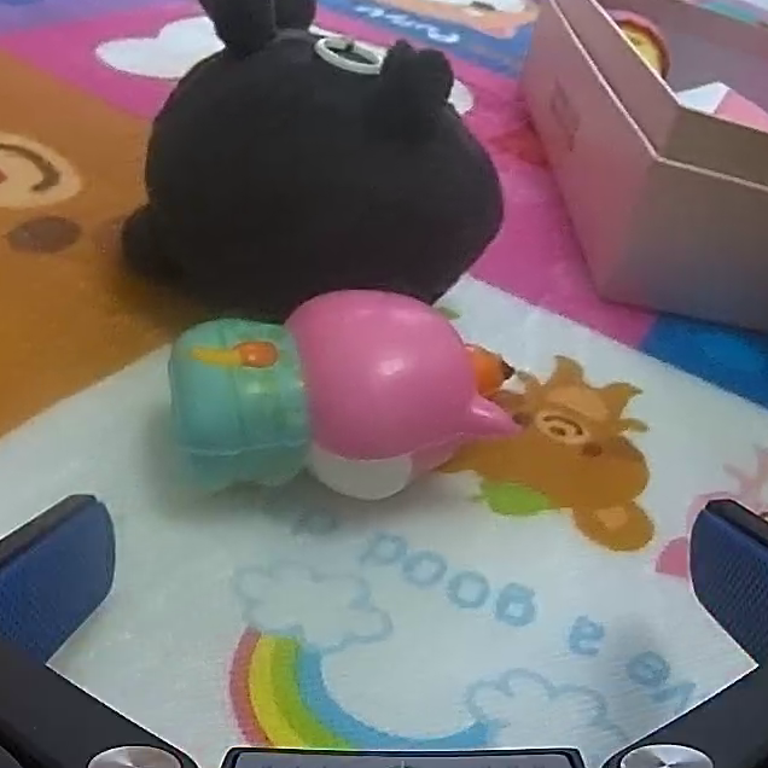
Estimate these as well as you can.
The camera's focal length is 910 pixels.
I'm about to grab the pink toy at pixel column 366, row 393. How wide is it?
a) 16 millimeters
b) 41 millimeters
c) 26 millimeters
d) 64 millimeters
b) 41 millimeters
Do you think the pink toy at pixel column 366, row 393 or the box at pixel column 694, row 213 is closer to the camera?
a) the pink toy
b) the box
a) the pink toy
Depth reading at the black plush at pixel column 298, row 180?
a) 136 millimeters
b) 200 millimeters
b) 200 millimeters
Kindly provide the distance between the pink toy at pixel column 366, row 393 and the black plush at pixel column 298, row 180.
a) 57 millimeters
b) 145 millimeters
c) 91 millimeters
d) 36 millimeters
a) 57 millimeters
